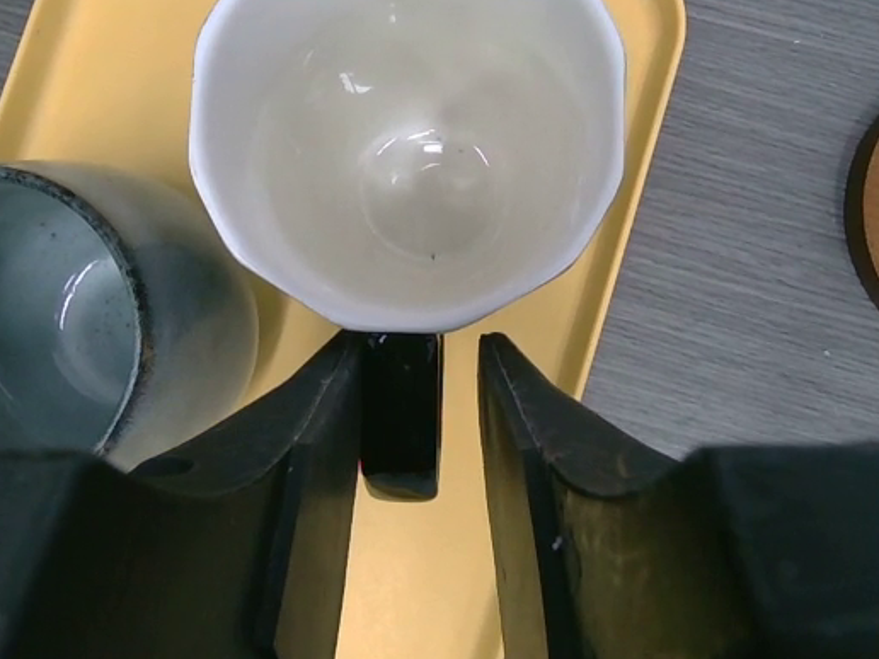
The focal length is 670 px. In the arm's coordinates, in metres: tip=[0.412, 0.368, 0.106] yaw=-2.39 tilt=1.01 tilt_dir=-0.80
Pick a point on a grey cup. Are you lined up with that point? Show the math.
Grey cup: pixel (74, 307)
Spot straight below the gripper: (420, 344)
Error right in the image ≈ -0.122 m
Error up in the image ≈ 0.013 m
Image right, in the arm's axes = (cos(yaw), sin(yaw)) = (cos(-2.39), sin(-2.39)) = (-0.731, -0.683)
Image up, in the arm's axes = (-sin(yaw), cos(yaw)) = (0.683, -0.731)
Move = error right × image right + error up × image up = -0.122 × (-0.731, -0.683) + 0.013 × (0.683, -0.731) = (0.098, 0.074) m
Goal = tip + move = (0.412, 0.368) + (0.098, 0.074) = (0.510, 0.442) m
Distance to move = √(0.098² + 0.074²) = 0.123 m
Lined up (within 0.02 m)? 0.123 ≥ 0.02, so no
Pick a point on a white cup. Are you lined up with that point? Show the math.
White cup: pixel (407, 121)
Spot straight below the gripper: (420, 344)
Error right in the image ≈ -0.002 m
Error up in the image ≈ 0.046 m
Image right, in the arm's axes = (cos(yaw), sin(yaw)) = (cos(-2.39), sin(-2.39)) = (-0.731, -0.683)
Image up, in the arm's axes = (-sin(yaw), cos(yaw)) = (0.683, -0.731)
Move = error right × image right + error up × image up = -0.002 × (-0.731, -0.683) + 0.046 × (0.683, -0.731) = (0.033, -0.032) m
Goal = tip + move = (0.412, 0.368) + (0.033, -0.032) = (0.445, 0.336) m
Distance to move = √(0.033² + (-0.032)²) = 0.046 m
Lined up (within 0.02 m)? 0.046 ≥ 0.02, so no
